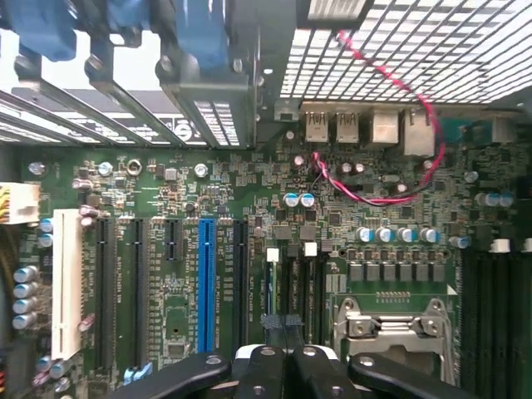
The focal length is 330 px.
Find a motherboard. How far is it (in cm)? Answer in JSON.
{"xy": [196, 244], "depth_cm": 20.4}
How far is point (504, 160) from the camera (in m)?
0.212
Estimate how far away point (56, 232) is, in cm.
18.8
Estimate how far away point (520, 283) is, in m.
0.209
